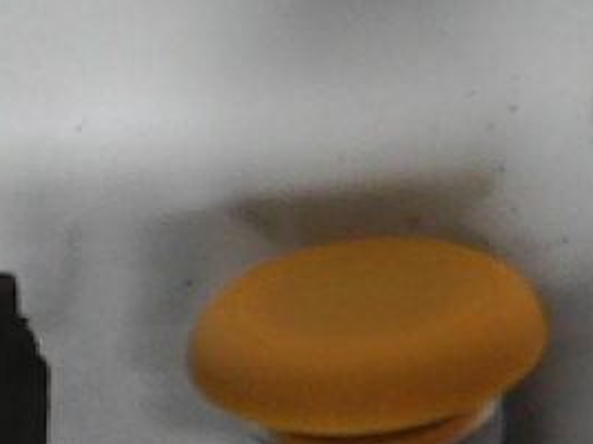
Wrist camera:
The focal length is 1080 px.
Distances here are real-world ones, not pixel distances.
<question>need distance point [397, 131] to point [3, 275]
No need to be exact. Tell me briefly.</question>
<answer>Straight line: 5 cm.</answer>
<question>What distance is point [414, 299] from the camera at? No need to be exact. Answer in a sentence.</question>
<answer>That's 11 cm.</answer>
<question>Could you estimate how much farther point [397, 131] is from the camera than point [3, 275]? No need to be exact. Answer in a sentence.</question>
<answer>Point [397, 131] sits 2 cm further back.</answer>
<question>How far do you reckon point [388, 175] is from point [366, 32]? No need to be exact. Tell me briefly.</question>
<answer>Just about 2 cm.</answer>
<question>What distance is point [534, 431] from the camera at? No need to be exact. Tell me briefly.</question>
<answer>14 cm.</answer>
